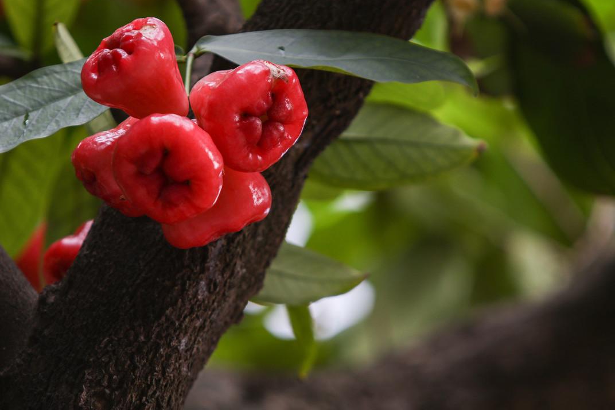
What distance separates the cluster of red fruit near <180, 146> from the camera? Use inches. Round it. 15 inches
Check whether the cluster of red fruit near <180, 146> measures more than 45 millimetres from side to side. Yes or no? Yes
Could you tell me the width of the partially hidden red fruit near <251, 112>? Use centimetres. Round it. 5 centimetres
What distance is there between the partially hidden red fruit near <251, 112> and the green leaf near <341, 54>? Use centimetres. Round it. 6 centimetres
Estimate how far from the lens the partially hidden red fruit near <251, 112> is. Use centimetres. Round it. 41 centimetres
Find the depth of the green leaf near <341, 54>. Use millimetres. 442 millimetres
